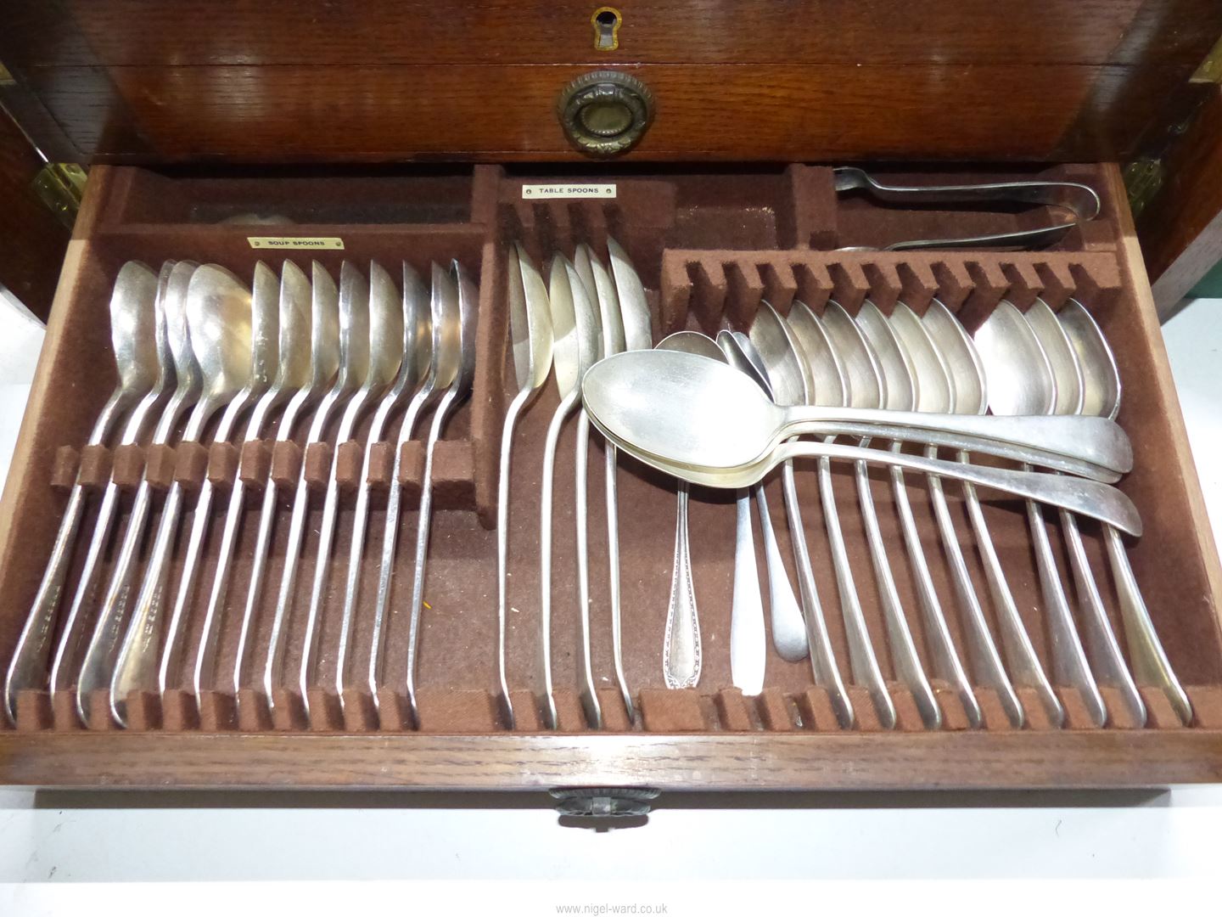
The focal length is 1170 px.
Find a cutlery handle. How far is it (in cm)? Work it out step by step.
Pixel: (989, 478)
Edges: (780, 445), (1135, 508)
Size in pixels = sqrt((1135 - 780)^2 + (508 - 445)^2) = 361 px
True size ≈ 13.4 cm
Distance = focal length * true size / size in pixels = 1170 * 13.4 / 361 = 43.4 cm
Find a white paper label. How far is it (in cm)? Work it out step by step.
Pixel: (294, 241)
Edges: (246, 239), (342, 242)
Size in pixels = sqrt((342 - 246)^2 + (242 - 239)^2) = 96 px
True size ≈ 4.0 cm
Distance = focal length * true size / size in pixels = 1170 * 4.0 / 96 = 48.8 cm
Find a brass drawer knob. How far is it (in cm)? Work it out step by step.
Pixel: (605, 111)
Edges: (557, 116), (653, 107)
Size in pixels = sqrt((653 - 557)^2 + (116 - 107)^2) = 96 px
True size ≈ 3.8 cm
Distance = focal length * true size / size in pixels = 1170 * 3.8 / 96 = 46.3 cm
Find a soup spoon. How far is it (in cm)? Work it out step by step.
Pixel: (781, 424)
Edges: (583, 391), (1129, 450)
Size in pixels = sqrt((1129 - 583)^2 + (450 - 391)^2) = 549 px
True size ≈ 20.9 cm
Distance = focal length * true size / size in pixels = 1170 * 20.9 / 549 = 44.5 cm
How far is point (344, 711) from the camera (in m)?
0.399
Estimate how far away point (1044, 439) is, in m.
0.436
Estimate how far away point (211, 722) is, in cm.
39.6
